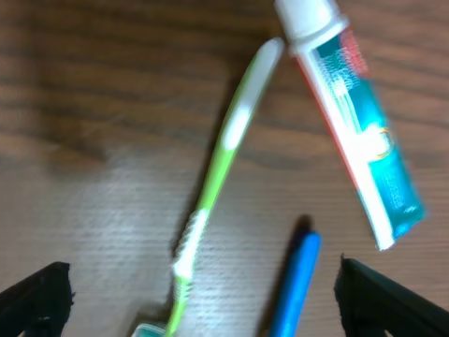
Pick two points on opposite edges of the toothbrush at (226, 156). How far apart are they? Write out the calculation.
True size ≈ 13.8 cm
Endpoints: (174, 296), (270, 39)
Apparent size = √((270 - 174)² + (296 - 39)²) = 274 px
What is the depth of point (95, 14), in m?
0.125
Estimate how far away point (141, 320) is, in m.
0.169
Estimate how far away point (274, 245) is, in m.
0.167
